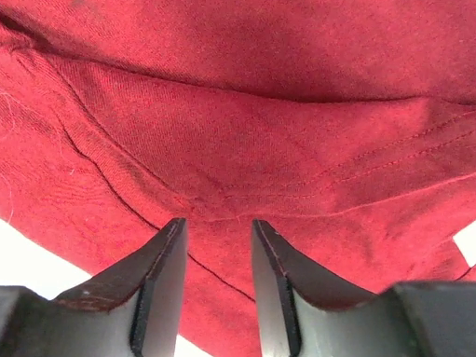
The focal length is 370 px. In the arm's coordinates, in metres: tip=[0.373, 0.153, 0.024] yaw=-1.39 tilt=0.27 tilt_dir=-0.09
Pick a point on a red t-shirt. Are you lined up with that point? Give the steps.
Red t-shirt: at (329, 97)
Spot straight below the gripper: (215, 205)
Offset right in the picture ≈ 0.043 m
Offset up in the picture ≈ 0.047 m
Picture right, in the arm's axes = (cos(yaw), sin(yaw)) = (cos(-1.39), sin(-1.39)) = (0.180, -0.984)
Picture up, in the arm's axes = (-sin(yaw), cos(yaw)) = (0.984, 0.180)
Move = offset right × picture right + offset up × picture up = 0.043 × (0.180, -0.984) + 0.047 × (0.984, 0.180) = (0.054, -0.034) m
New position = tip + move = (0.373, 0.153) + (0.054, -0.034) = (0.427, 0.119) m
Length of the move = √(0.054² + (-0.034)²) = 0.064 m
Lined up (within 0.02 m)? 0.064 ≥ 0.02, so no
